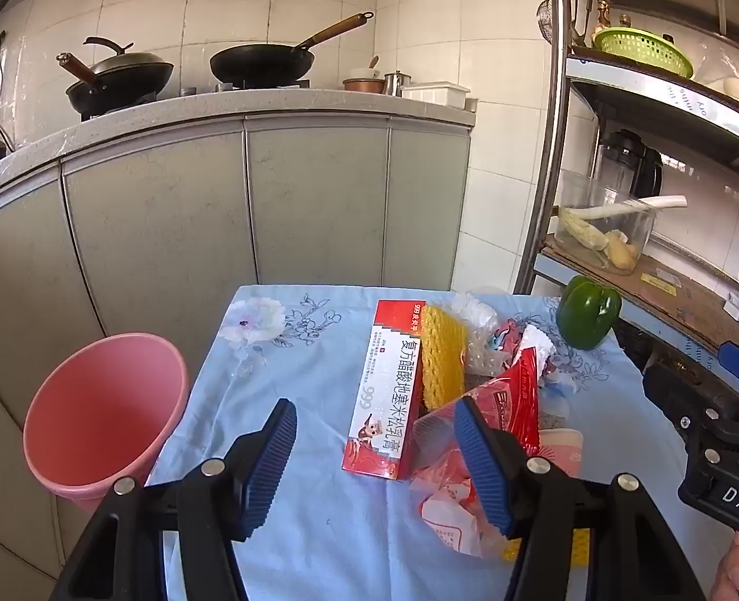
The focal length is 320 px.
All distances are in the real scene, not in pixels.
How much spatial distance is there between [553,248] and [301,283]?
1.971 ft

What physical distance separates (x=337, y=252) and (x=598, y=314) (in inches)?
26.45

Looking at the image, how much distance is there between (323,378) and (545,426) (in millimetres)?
206

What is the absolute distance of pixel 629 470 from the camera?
0.192 meters

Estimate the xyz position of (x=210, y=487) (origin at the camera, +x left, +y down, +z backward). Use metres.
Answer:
(0.040, 0.046, -0.064)

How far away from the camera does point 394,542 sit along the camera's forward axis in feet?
0.543

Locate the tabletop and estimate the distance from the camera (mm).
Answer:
[284, 570], 143 mm

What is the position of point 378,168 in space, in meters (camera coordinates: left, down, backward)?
(-0.023, -0.358, -0.830)

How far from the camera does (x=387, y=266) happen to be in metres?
1.017

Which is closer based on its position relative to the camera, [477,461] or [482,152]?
[477,461]

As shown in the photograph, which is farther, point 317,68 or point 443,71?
point 317,68

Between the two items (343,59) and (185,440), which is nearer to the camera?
(185,440)

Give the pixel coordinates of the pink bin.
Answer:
[100,418]

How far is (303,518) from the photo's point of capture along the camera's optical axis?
0.585 ft

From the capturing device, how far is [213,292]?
68.1 centimetres

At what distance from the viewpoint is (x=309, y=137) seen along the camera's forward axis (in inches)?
26.31

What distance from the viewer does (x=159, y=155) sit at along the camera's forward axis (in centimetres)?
47.9

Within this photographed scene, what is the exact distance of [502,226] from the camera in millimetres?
1026

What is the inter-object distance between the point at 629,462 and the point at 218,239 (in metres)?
0.770
